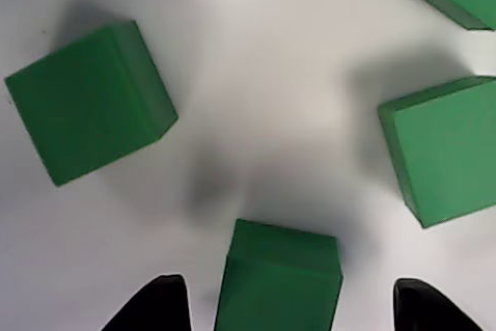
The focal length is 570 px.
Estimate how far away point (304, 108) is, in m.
0.11
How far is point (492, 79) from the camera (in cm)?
9.6
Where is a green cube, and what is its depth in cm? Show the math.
Location: (282, 274)
Endpoints: (221, 288), (334, 309)
Apparent size = √((334 - 221)² + (309 - 288)²) = 115 px
Physical size ≈ 2.0 cm
Distance = focal length × physical size / apparent size = 570 × 2.0 / 115 = 9.9 cm
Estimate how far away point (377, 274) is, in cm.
11.8
